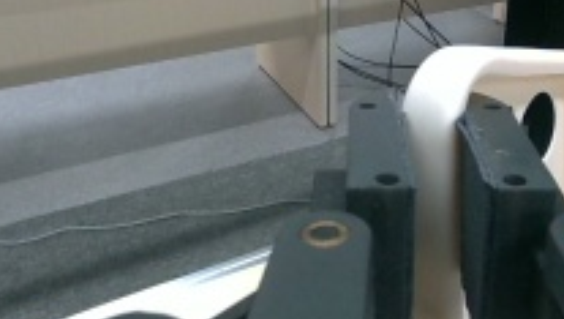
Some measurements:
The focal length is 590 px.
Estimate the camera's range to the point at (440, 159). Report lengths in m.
0.10m.
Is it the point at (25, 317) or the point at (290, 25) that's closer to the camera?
The point at (25, 317).
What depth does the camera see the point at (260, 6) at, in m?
1.57m.
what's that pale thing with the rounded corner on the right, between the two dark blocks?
a smooth white curved edge or rim
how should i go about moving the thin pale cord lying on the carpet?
lift it gently without yanking, since it might be plugged into something.
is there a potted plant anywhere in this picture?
no, there's no potted plant in view.
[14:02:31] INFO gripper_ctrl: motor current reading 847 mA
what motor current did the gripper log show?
the log showed a motor current of 847 mA.
